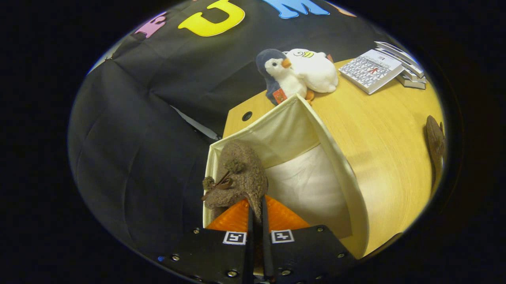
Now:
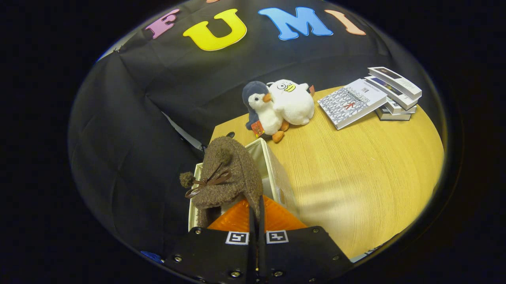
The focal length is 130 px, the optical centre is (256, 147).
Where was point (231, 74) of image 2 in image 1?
[238, 54]
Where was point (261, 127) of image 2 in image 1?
[284, 95]
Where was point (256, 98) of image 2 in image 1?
[274, 63]
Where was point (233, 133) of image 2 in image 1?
[250, 113]
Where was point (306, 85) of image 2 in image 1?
[323, 53]
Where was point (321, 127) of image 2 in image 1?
[350, 93]
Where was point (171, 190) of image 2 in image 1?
[188, 186]
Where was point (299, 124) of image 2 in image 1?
[326, 91]
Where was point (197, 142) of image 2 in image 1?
[211, 133]
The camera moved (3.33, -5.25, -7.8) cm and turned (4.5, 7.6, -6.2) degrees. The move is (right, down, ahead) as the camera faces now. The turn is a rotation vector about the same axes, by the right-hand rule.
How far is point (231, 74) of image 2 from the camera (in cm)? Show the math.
Match in image 1: (238, 54)
Lens distortion: too large to triangulate
Estimated depth ~ 57.6 cm
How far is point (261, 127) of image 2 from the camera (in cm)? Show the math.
Match in image 1: (284, 95)
Lens distortion: too large to triangulate
Estimated depth ~ 42.3 cm
